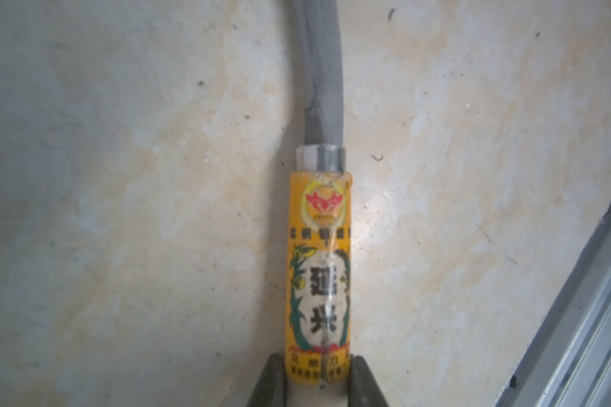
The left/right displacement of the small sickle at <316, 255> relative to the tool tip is 0.2 centimeters to the right.
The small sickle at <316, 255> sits 7.5 centimeters from the camera.
